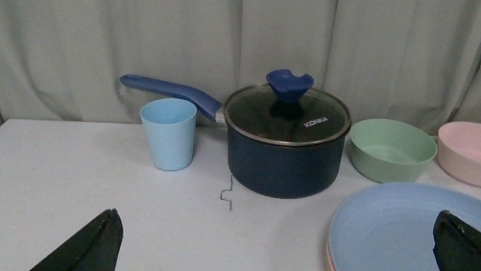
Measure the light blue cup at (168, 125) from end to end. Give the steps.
Real span ~ 10.3 cm
Edge pixels: (168, 98), (168, 170)
Apparent span = 170 - 98 = 72 px
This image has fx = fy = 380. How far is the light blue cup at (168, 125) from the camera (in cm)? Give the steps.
Distance = focal length * real span / apparent span = 380 * 10.3 / 72 = 54.4 cm
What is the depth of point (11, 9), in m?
0.54
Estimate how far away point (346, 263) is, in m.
0.39
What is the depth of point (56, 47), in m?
0.57
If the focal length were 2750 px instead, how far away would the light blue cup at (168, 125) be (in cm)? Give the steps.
Distance = focal length * real span / apparent span = 2750 * 10.3 / 72 = 393.4 cm
